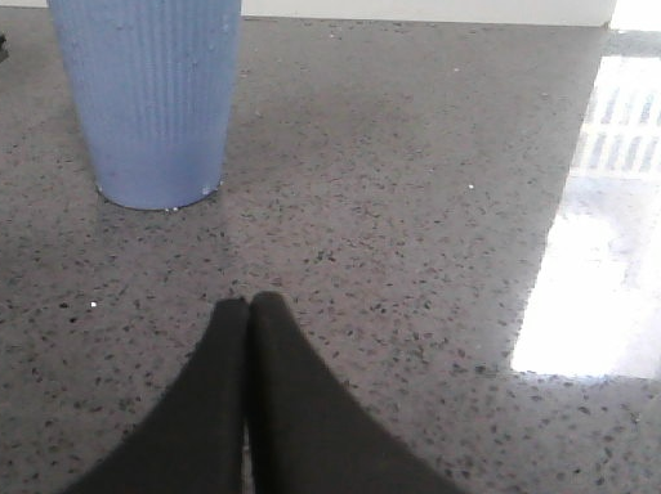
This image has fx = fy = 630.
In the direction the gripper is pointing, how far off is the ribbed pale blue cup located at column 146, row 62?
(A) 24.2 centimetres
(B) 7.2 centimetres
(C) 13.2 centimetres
C
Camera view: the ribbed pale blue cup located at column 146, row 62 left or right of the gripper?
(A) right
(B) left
B
